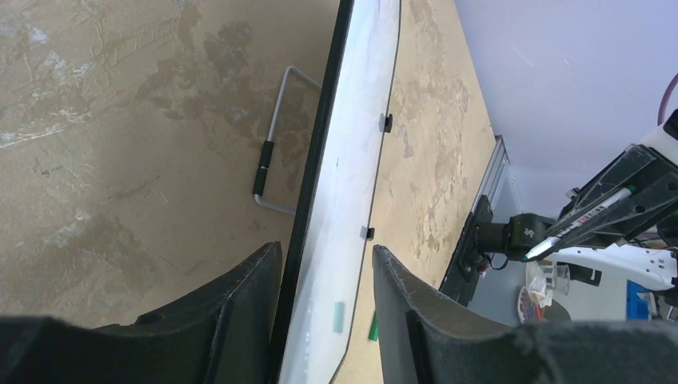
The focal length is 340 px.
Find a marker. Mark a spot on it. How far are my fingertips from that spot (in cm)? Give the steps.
Where the fingertips would meet: at (325, 251), depth ≈ 14.8 cm
Marker: at (624, 192), depth ≈ 34.3 cm
Forward = object depth - fingertip depth = 34.3 - 14.8 = 19.5 cm
Right of the fingertips ≈ 29.2 cm
Down from the fingertips ≈ -2.7 cm
Straight-line distance = √(forward² + right² + down²) = √(19.5² + 29.2² + (-2.7)²) = 35.2 cm
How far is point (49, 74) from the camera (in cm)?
22.2
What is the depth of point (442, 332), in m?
0.061
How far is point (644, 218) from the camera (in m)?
0.345
